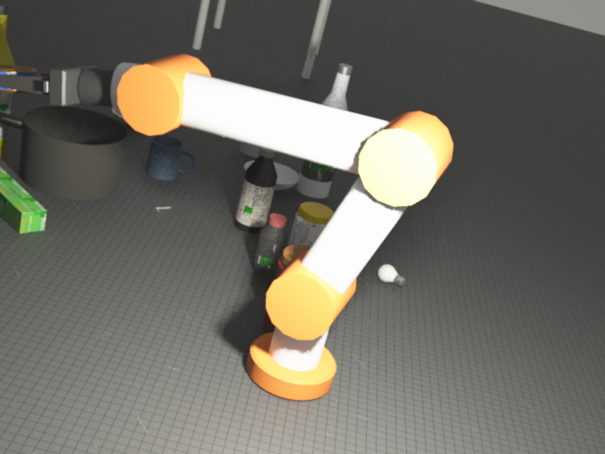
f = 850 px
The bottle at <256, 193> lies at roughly 5.4 feet from the camera.
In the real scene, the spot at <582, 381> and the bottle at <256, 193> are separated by 2.2 feet, point to point.
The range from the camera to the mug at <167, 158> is 5.9 feet.
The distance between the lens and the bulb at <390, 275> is 5.3 feet.
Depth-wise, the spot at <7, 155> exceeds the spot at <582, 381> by 0.8 feet.
